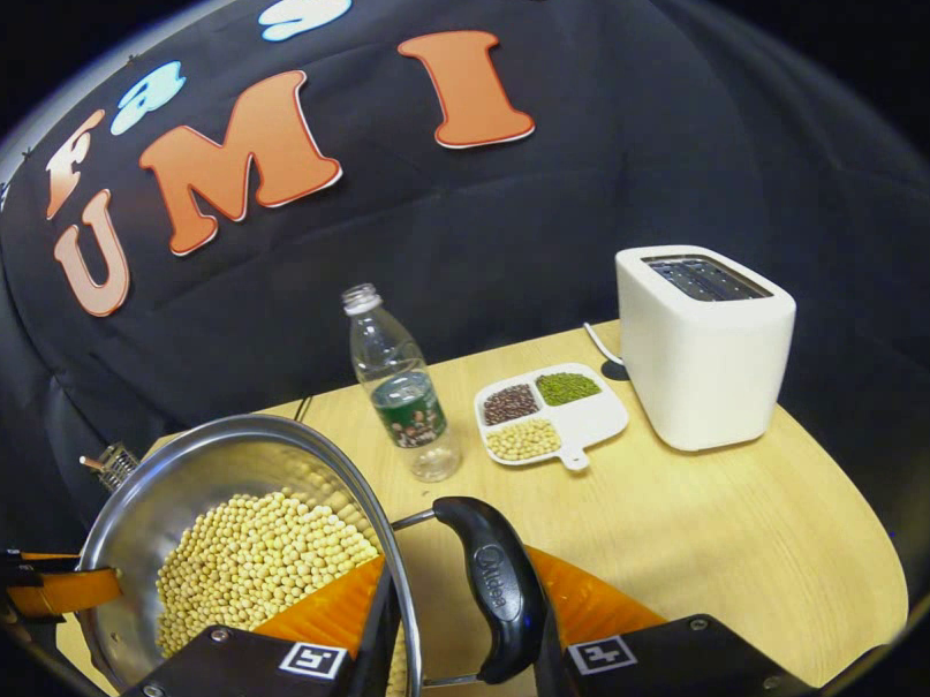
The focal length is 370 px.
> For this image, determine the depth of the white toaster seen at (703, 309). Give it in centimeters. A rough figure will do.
approx. 21 cm
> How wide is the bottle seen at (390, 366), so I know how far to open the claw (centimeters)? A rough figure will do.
approx. 5 cm
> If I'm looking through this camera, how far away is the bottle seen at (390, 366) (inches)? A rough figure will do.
approx. 11 in
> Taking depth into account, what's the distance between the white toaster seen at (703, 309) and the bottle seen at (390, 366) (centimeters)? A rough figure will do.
approx. 24 cm
